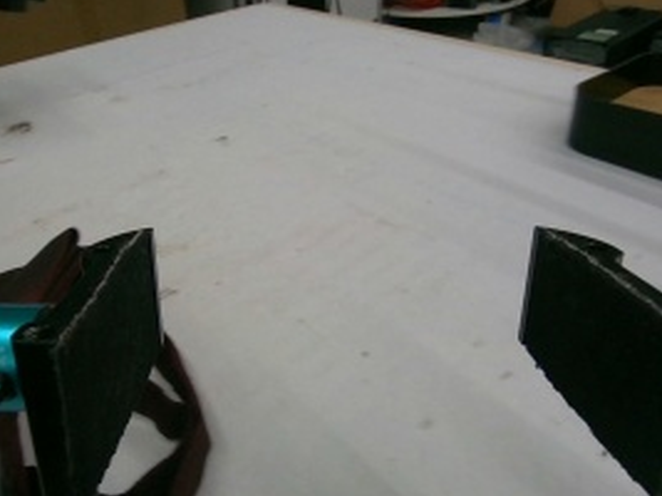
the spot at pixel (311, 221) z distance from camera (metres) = 0.25
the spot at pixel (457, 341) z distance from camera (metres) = 0.19
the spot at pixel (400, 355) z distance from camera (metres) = 0.18
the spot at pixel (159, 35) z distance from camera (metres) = 0.55
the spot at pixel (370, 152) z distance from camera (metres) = 0.31
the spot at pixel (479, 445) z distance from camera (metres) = 0.16
